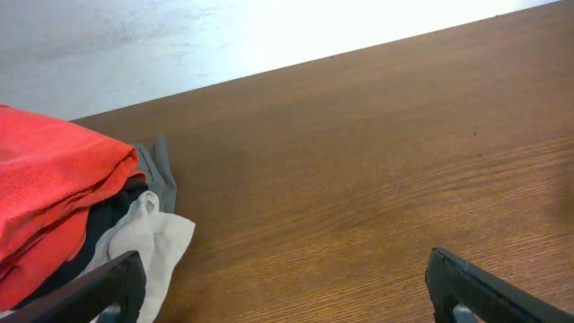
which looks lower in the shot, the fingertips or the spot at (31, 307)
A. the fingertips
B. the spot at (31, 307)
B.
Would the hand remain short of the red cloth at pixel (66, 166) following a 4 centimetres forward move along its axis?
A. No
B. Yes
B.
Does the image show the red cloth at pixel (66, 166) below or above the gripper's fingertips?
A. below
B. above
B.
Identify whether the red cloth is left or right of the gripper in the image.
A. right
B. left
B.
